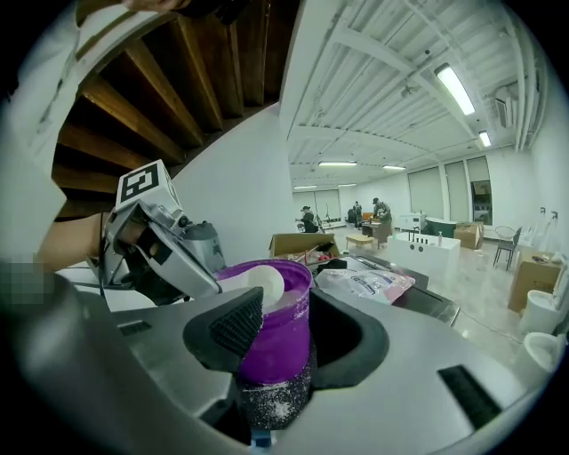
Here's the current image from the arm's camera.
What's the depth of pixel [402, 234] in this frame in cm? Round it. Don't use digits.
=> two hundred forty-two centimetres
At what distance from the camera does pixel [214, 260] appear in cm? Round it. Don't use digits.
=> one hundred four centimetres
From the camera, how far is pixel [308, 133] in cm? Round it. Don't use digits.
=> two hundred twenty-one centimetres
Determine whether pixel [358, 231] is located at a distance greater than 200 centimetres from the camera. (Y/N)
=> Y
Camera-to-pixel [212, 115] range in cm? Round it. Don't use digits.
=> ninety-eight centimetres
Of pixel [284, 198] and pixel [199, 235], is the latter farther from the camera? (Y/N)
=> N
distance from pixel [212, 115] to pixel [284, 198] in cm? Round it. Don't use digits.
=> one hundred fifteen centimetres
